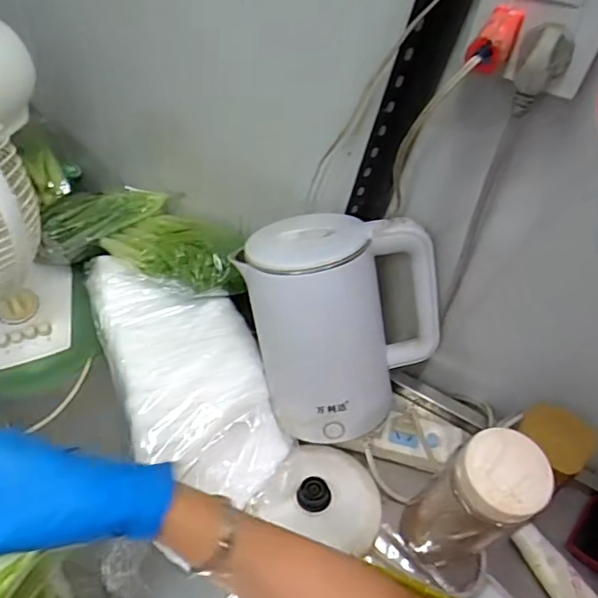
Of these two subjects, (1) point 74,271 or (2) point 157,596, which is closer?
(2) point 157,596

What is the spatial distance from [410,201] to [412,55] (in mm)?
154

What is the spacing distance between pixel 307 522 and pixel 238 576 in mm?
240

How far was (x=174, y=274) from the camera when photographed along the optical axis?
64.8 cm

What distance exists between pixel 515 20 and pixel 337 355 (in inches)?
13.23

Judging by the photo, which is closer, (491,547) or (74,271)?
(491,547)

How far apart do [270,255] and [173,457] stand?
0.771 feet

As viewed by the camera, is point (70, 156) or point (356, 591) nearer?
point (356, 591)

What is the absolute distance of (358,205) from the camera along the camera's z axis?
1.949 feet

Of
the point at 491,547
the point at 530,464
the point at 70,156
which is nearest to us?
the point at 530,464

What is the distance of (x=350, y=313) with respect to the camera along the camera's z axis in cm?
55.5

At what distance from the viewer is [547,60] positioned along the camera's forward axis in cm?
35.5

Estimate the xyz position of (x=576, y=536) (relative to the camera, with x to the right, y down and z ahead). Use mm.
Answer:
(308, 264, 592)

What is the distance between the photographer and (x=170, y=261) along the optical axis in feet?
2.148

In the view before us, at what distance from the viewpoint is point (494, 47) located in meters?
0.347

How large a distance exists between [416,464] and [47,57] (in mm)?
746

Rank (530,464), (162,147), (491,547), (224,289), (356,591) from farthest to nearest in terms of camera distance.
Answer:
1. (162,147)
2. (224,289)
3. (491,547)
4. (530,464)
5. (356,591)

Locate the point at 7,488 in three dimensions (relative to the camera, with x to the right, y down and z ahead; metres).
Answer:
(-0.153, 0.100, 0.279)

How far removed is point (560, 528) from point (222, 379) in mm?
409

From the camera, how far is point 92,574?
0.519 meters

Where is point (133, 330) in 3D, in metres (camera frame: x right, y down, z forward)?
(-0.204, 0.039, 0.657)

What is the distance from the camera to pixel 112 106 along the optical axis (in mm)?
749

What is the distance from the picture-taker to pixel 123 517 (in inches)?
11.60
